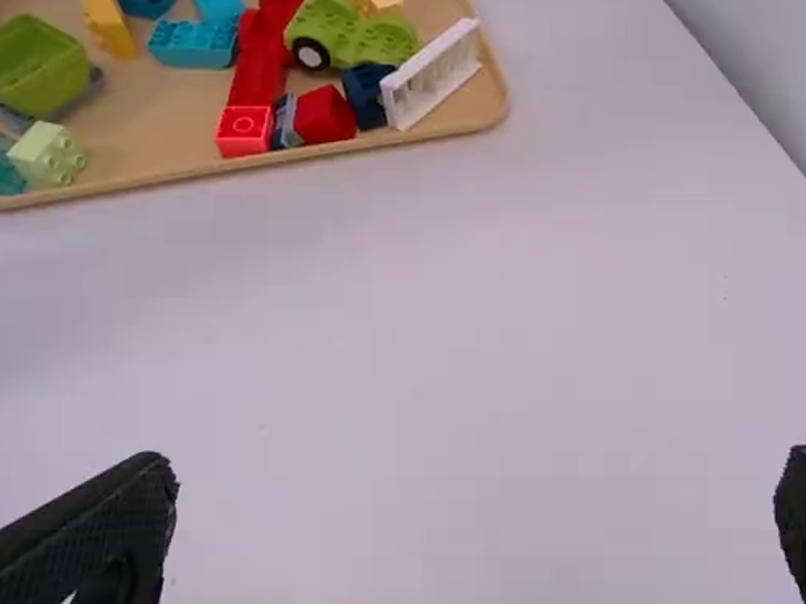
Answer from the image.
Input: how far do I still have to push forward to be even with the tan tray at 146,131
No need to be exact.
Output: 37cm
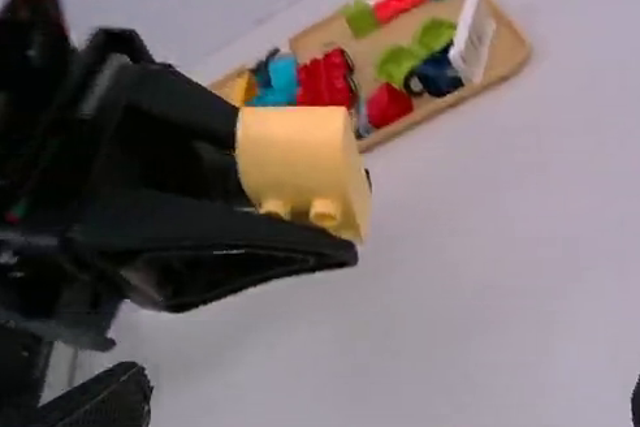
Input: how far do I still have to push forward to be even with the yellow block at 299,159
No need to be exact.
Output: 7cm
